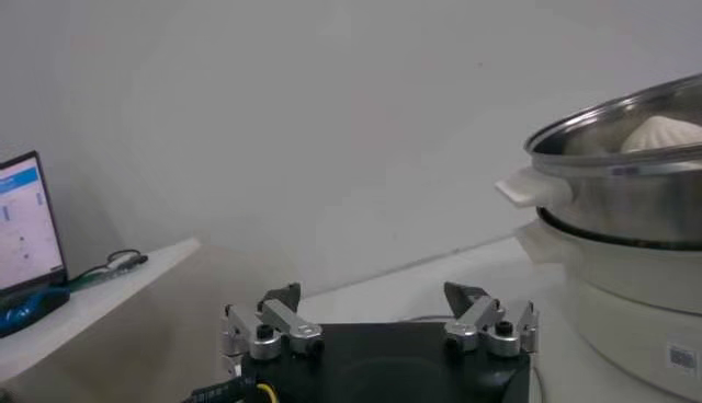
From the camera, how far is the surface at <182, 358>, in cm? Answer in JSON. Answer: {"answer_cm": 83.2}
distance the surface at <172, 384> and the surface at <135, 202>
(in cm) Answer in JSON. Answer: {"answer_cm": 44.7}
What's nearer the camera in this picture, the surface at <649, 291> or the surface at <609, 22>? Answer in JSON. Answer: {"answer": "surface at <649, 291>"}
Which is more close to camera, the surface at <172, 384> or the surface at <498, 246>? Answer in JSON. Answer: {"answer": "surface at <498, 246>"}
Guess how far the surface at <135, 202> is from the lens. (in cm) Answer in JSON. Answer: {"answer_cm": 74.9}
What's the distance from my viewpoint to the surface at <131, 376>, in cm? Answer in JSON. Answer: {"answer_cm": 85.6}
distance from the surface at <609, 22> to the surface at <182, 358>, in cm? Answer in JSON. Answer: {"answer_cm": 108.0}
